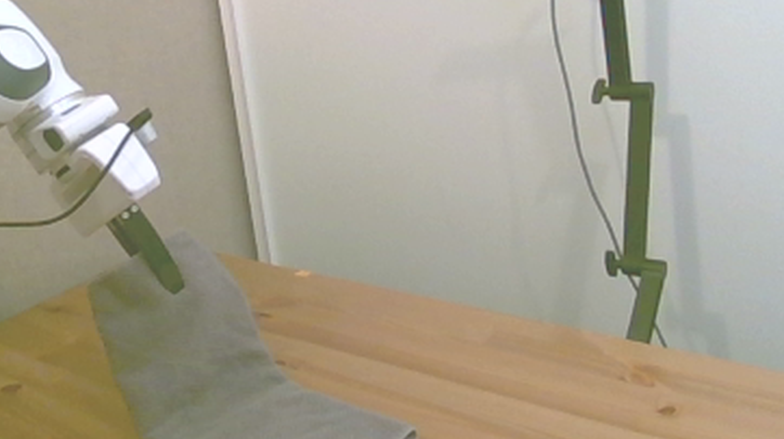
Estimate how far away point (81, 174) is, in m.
0.871
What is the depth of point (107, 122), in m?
0.833
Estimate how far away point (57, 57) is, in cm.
87.5
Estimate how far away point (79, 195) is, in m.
0.904
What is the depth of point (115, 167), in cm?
79.8
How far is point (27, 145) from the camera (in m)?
0.856
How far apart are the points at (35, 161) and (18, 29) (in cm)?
13.6
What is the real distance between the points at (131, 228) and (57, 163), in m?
0.099
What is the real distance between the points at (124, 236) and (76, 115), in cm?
15.2
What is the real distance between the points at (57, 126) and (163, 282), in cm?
19.7
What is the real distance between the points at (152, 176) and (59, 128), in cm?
9.7
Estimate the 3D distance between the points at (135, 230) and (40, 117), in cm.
14.7
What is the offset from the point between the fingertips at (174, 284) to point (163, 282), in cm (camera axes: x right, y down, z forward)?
-0.9, -0.4, -1.2
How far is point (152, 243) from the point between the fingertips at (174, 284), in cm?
5.2
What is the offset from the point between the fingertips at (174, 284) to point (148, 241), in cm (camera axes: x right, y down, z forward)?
-2.4, -4.7, -1.8
